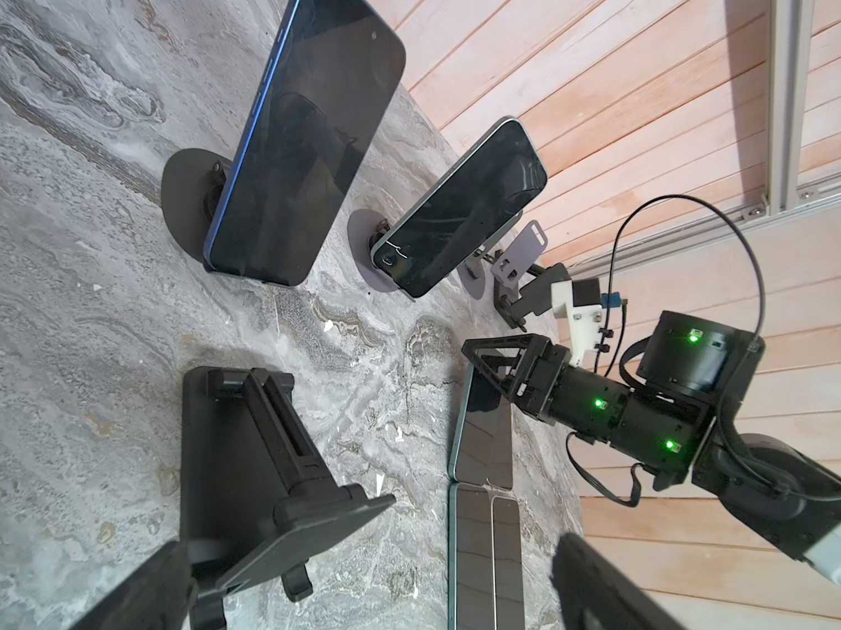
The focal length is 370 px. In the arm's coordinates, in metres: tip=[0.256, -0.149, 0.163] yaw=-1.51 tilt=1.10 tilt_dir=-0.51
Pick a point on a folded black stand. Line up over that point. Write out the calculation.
Folded black stand: pixel (240, 450)
Where the gripper would land: (159, 528)
Offset right in the picture ~ 0.034 m
Offset up in the picture ~ 0.038 m
Picture right, in the arm's axes = (cos(yaw), sin(yaw)) = (cos(-1.51), sin(-1.51)) = (0.061, -0.998)
Picture up, in the arm's axes = (-sin(yaw), cos(yaw)) = (0.998, 0.061)
Move = offset right * picture right + offset up * picture up = 0.034 * (0.061, -0.998) + 0.038 * (0.998, 0.061) = (0.040, -0.032) m
New position = tip + move = (0.256, -0.149) + (0.040, -0.032) = (0.296, -0.181) m
Distance to move = sqrt(0.040**2 + (-0.032)**2) = 0.051 m
Lined up before moving (within 0.02 m)? 0.051 >= 0.02, so no
